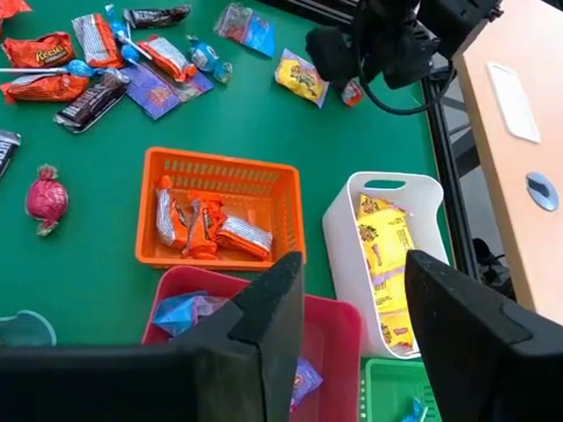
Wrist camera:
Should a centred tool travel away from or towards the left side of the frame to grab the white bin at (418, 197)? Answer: away from
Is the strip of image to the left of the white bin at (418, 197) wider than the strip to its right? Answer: yes
